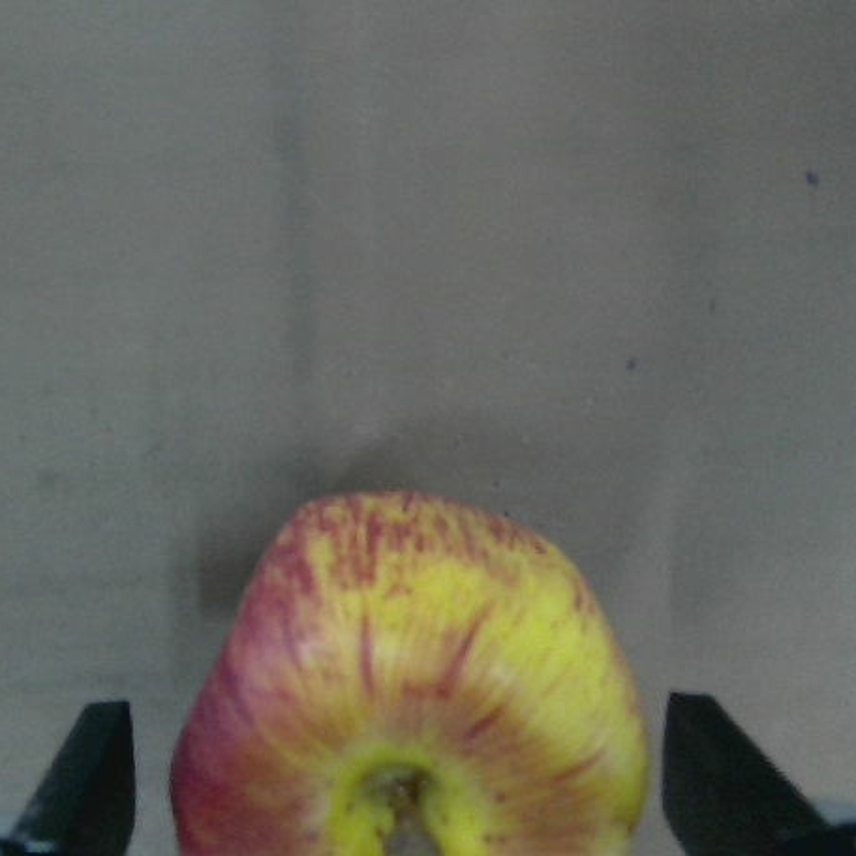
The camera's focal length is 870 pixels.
1. How far would my fingertips travel in a straight line to get to the apple at pixel (419, 691)? (Unit: millimeters)
Roughly 61 mm
